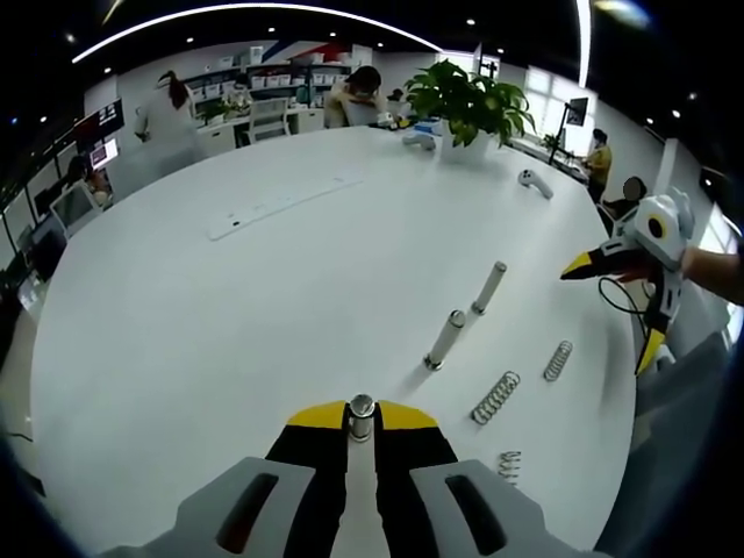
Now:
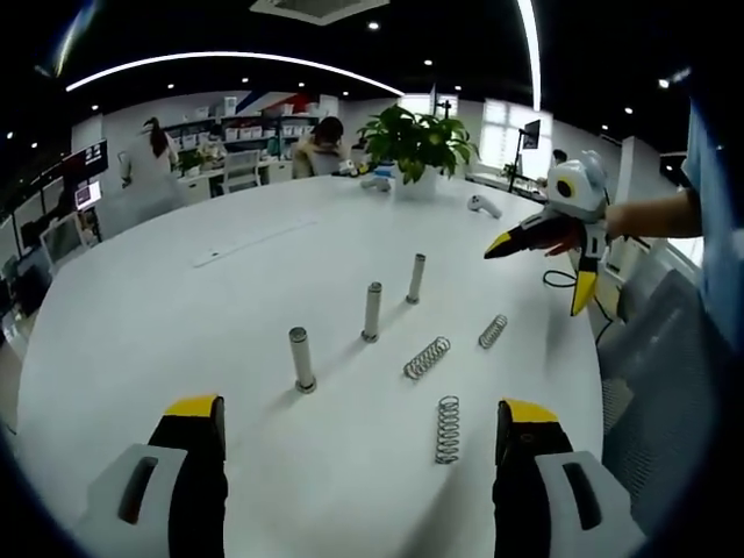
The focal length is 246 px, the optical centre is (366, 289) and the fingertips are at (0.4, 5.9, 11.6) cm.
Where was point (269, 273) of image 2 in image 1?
[302, 254]
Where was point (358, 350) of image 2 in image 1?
[420, 381]
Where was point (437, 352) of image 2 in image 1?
[507, 393]
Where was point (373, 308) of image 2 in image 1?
[449, 339]
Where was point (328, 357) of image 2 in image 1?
[386, 389]
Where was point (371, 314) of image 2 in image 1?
[444, 344]
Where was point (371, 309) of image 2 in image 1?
[445, 340]
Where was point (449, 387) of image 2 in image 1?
[513, 435]
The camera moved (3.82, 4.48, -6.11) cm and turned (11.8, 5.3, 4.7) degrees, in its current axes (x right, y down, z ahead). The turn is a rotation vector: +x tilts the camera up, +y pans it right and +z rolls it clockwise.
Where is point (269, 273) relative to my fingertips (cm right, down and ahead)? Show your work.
Same point in image 1: (302, 254)
Lens distortion: small
Without the rotation = (302, 254) rotated by (-11.8, -5.3, -4.7) degrees = (277, 311)
Shift in y = 311 - 273 = 38 px
Pixels from centre = 311 - 289 = 22 px
Depth = (focal length * move down - pixels from centre * move ahead) / shift = (246 * 4.48 - 22 * (-6.11)) / 38 = (1102.08 - (-134.42)) / 38 = 1236.5 / 38 = 32.5 cm
Right of the camera ≈ -13.5 cm
Down from the camera ≈ -2.2 cm
Offset = (right, down, depth) - fingertips = (-13.5, -2.2, 32.5) - (0.4, 5.9, 11.6) = (-13.9, -8.1, 20.9) cm
Between the fingers? no
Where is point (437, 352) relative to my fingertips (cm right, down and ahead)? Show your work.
Same point in image 1: (507, 393)
Lens distortion: too large to triangulate
Depth by eye ≈ 20.9 cm
Right of the camera ≈ 6.4 cm
Down from the camera ≈ 5.7 cm
Offset = (right, down, depth) - fingertips = (6.4, 5.7, 20.9) - (0.4, 5.9, 11.6) = (6.0, -0.2, 9.3) cm
Between the fingers? no
